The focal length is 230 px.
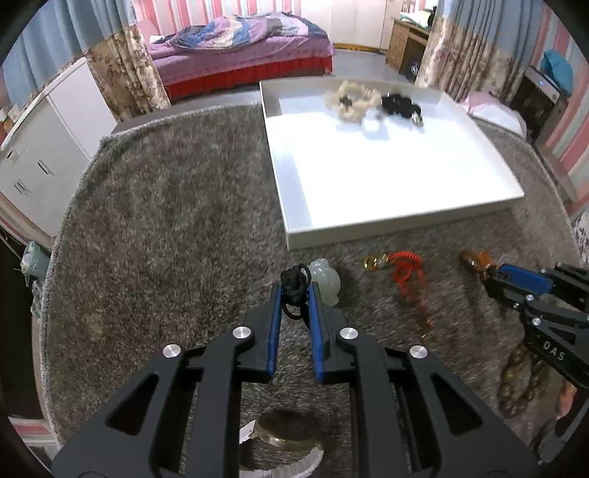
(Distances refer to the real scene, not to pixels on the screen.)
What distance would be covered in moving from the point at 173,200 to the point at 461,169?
358 mm

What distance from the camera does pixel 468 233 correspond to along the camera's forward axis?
19.7 cm

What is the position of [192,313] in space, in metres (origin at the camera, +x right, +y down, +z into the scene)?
(-0.080, 0.063, 0.160)

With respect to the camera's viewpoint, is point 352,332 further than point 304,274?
No

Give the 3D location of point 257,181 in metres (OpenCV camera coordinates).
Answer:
(-0.036, -0.053, 0.221)

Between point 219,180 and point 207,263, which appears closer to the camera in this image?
point 207,263

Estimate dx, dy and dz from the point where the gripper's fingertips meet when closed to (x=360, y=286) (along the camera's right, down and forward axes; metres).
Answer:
(0.053, 0.007, 0.043)

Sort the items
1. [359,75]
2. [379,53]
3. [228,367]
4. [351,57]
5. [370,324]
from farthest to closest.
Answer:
1. [379,53]
2. [351,57]
3. [359,75]
4. [370,324]
5. [228,367]

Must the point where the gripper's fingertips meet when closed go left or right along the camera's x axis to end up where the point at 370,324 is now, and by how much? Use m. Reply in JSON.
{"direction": "right", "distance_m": 0.059}

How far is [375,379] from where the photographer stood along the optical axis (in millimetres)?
56

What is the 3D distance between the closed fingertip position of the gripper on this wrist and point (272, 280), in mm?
49

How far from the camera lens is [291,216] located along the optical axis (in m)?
0.201

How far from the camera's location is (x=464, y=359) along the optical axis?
13.8 centimetres

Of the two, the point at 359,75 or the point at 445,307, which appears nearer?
the point at 445,307

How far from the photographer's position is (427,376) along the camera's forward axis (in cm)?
5.4

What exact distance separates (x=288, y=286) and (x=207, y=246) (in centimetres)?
10.0

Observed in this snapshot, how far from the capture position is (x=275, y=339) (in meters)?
0.080

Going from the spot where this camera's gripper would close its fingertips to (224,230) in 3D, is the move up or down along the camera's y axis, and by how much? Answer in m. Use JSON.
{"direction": "up", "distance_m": 0.038}

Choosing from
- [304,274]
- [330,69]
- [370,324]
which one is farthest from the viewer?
[330,69]

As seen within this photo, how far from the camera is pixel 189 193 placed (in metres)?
0.215

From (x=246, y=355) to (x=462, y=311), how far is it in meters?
0.195

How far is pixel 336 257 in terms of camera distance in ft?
0.610

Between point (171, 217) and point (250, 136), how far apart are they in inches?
5.17

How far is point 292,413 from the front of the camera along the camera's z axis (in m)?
0.127

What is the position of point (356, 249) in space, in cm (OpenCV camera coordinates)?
(5.3, 1.3, 18.9)

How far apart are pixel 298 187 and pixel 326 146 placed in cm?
7.0

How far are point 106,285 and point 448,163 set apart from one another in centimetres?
42.6
